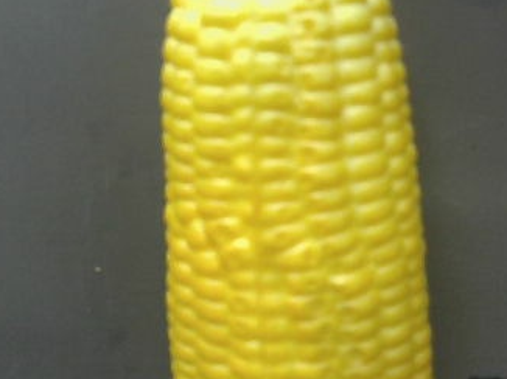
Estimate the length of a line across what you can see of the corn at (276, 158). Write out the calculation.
Physical size ≈ 4.0 cm
Opposite edges: (167, 166), (414, 149)
Apparent size = √((414 - 167)² + (166 - 149)²) = 248 px
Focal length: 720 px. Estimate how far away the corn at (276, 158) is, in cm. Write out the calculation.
Distance = focal length · physical size / apparent size = 720 · 4.0 / 248 = 11.6 cm
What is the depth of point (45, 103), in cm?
15.5
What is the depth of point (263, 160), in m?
0.11
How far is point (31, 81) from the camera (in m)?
0.15
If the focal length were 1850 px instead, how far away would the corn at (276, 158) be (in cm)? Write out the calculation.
Distance = focal length · physical size / apparent size = 1850 · 4.0 / 248 = 29.8 cm
